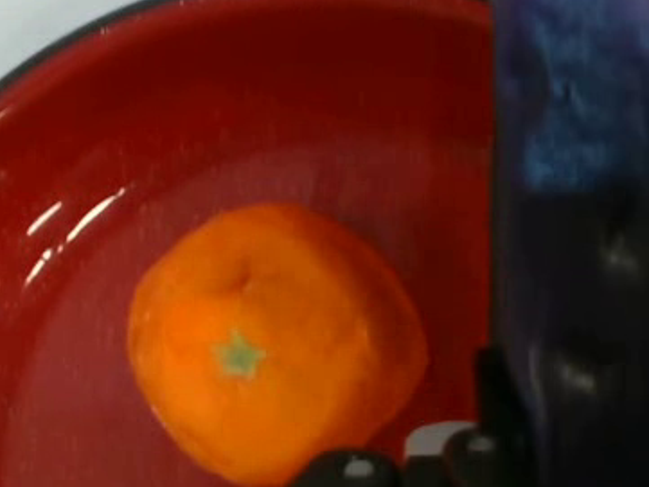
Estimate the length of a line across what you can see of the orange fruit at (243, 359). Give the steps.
Actual span: about 6.4 cm
Edge pixels: (157, 417), (386, 264)
Span in pixels = sqrt((386 - 157)^2 + (417 - 264)^2) = 275 px
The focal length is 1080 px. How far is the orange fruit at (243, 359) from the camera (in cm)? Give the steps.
Depth = focal length * actual span / span in pixels = 1080 * 6.4 / 275 = 25.1 cm
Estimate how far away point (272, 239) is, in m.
0.243
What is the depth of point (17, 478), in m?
0.286
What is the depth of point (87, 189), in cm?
28.6
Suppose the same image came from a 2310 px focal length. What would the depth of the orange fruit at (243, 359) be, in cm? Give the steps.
Depth = focal length * actual span / span in pixels = 2310 * 6.4 / 275 = 53.8 cm
